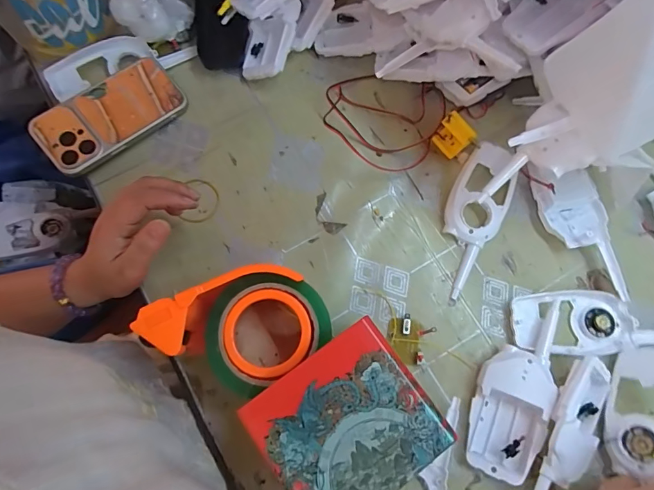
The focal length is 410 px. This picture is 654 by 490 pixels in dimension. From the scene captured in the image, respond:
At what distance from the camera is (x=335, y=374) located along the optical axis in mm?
299

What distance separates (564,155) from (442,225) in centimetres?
12.6

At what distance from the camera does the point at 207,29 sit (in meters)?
0.478

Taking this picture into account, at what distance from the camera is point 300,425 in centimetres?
29.0

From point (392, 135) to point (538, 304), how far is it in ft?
0.757

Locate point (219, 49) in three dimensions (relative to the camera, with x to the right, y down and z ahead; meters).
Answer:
(-0.123, -0.225, 0.473)

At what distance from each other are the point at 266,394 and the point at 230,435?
10.7cm

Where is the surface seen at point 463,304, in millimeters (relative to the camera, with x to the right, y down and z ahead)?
(135, 59, 408)

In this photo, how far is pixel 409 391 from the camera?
0.297 m

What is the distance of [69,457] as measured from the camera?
0.750 ft

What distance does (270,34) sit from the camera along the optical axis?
47.8cm

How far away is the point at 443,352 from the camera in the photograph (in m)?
0.396

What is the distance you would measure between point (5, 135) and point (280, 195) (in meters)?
0.508

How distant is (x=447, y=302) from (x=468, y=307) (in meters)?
0.021

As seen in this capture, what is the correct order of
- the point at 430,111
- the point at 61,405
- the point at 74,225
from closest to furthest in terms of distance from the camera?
the point at 61,405 < the point at 430,111 < the point at 74,225

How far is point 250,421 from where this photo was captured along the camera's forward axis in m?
0.290

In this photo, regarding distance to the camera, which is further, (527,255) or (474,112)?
(474,112)

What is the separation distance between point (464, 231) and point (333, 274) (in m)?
0.139

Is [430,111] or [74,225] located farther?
[74,225]

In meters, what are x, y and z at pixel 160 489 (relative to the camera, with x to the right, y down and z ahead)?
(-0.103, 0.152, 0.256)

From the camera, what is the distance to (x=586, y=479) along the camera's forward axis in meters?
0.368

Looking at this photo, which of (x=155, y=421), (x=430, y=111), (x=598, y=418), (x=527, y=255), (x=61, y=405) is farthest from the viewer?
(x=430, y=111)

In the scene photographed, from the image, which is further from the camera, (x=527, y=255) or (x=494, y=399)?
(x=527, y=255)
